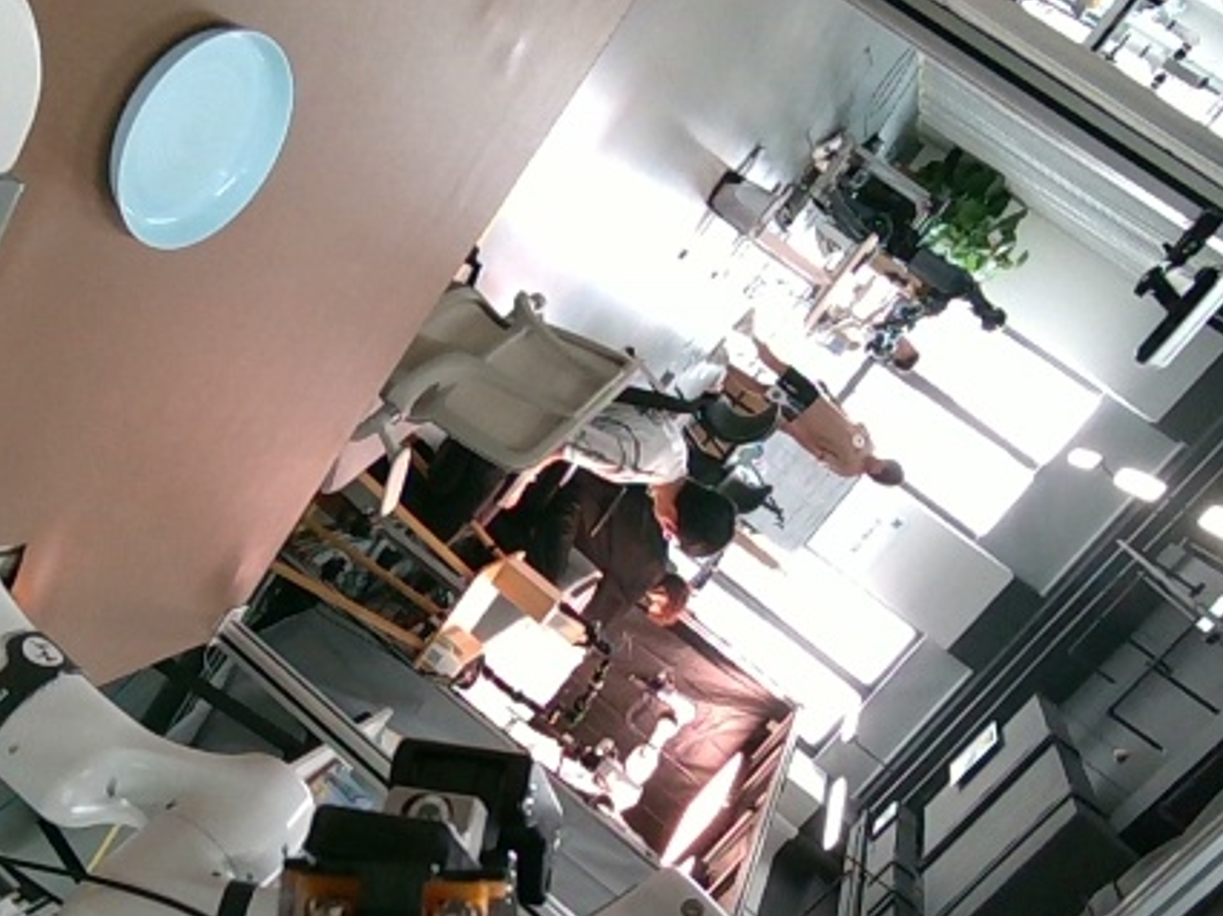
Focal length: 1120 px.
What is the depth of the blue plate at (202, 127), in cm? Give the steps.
True size ≈ 18.1 cm
Opposite edges: (146, 243), (251, 32)
Apparent size = √((251 - 146)² + (243 - 32)²) = 236 px
Distance from the camera = focal length · true size / apparent size = 1120 · 18.1 / 236 = 85.9 cm
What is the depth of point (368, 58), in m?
1.005
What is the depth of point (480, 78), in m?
1.201
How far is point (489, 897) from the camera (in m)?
0.143
